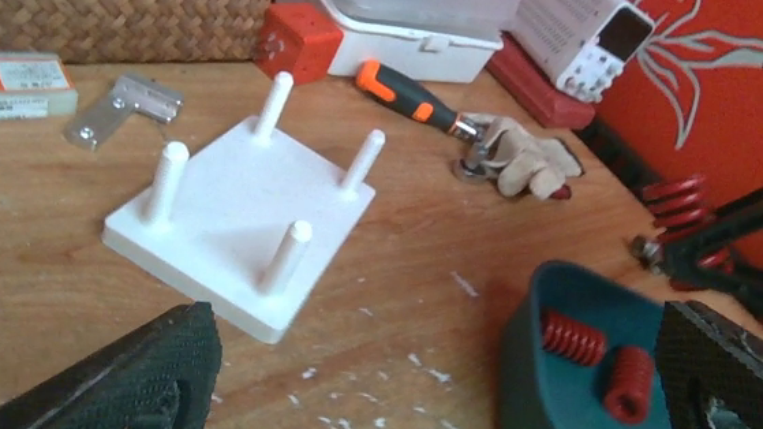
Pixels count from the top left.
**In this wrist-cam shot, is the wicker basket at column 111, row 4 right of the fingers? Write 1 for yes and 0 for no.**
0

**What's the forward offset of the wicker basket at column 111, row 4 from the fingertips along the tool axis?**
308 millimetres ahead.

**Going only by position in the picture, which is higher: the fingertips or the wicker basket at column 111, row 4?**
In the picture, the wicker basket at column 111, row 4 appears higher than the fingertips.

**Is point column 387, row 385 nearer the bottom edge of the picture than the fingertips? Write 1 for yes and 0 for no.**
1.

